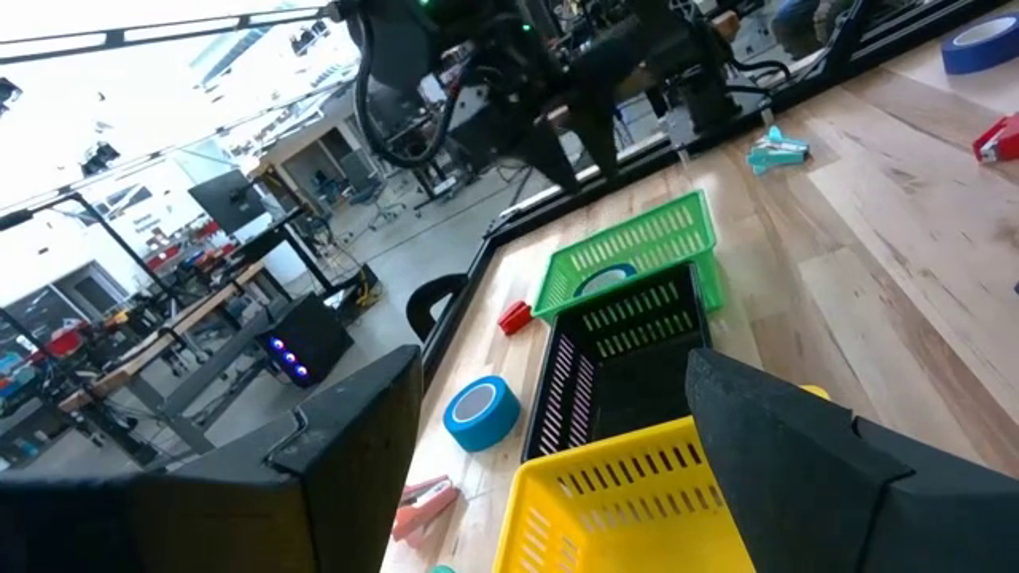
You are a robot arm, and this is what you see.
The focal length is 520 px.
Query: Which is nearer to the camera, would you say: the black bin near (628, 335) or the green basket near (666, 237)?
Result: The black bin.
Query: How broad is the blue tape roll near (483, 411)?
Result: 58 mm.
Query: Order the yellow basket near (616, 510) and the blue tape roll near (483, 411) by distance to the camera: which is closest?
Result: The yellow basket.
